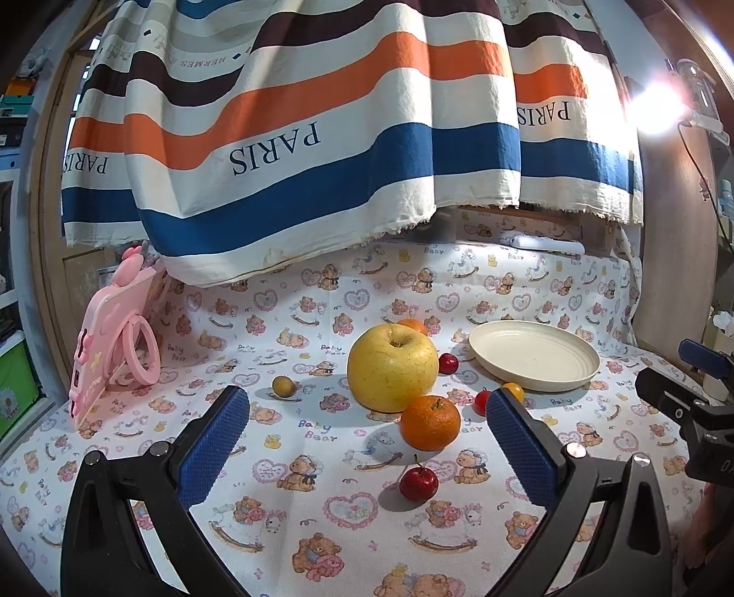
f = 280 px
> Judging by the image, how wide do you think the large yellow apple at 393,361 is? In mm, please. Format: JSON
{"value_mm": 83}
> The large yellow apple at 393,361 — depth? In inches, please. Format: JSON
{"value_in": 9.4}
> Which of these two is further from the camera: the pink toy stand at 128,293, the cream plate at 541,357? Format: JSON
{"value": "cream plate"}
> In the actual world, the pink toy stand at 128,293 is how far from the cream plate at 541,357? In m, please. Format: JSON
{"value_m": 0.529}
